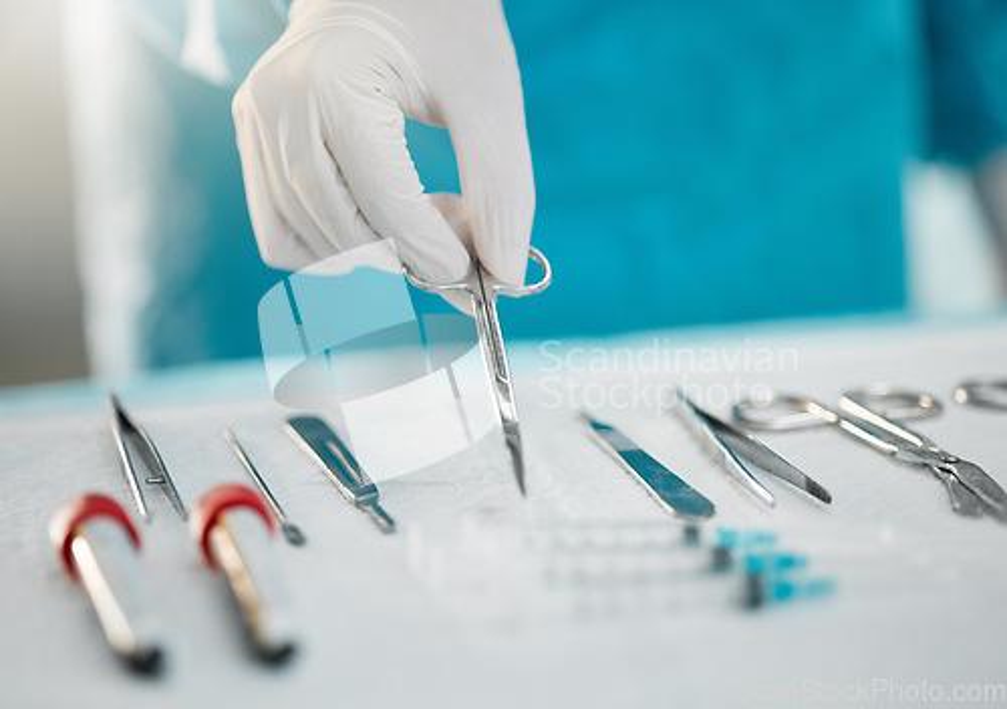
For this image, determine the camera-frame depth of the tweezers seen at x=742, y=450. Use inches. Somewhere near 25 in.
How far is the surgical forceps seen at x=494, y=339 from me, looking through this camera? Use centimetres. Its depth is about 66 cm.
